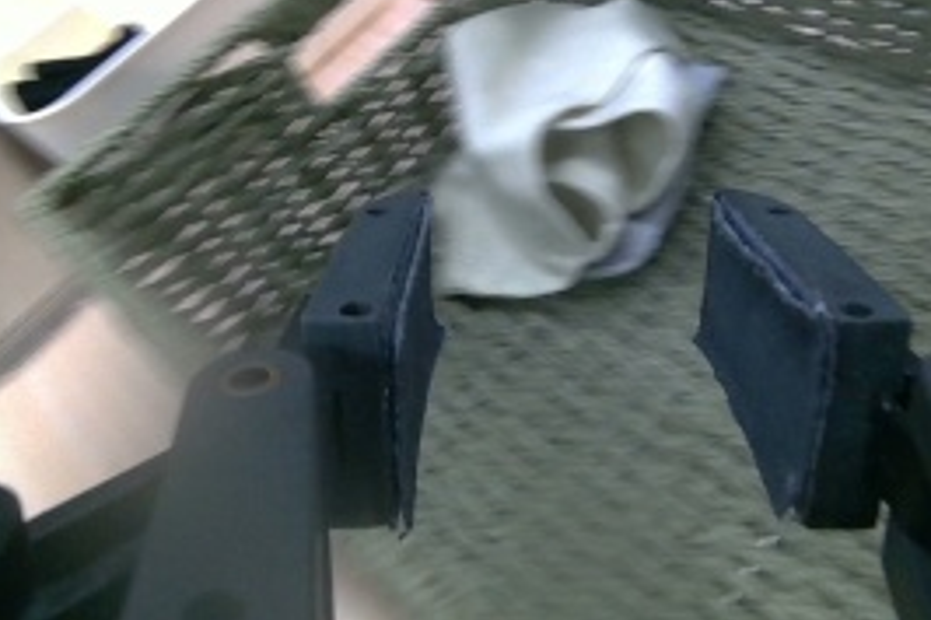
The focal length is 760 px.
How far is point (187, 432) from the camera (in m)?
0.063
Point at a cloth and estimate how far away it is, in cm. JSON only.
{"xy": [568, 141], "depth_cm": 25.2}
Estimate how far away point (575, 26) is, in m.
0.294
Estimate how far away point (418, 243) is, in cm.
9.2
